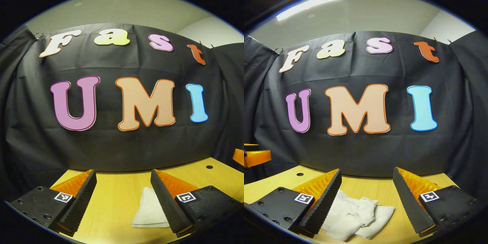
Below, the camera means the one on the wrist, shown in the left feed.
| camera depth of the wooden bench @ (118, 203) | 12 inches |
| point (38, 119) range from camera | 20 inches |
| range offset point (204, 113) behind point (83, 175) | 17 inches |
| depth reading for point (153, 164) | 22 inches |
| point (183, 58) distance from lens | 20 inches |
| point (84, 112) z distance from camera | 20 inches |
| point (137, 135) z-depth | 21 inches |
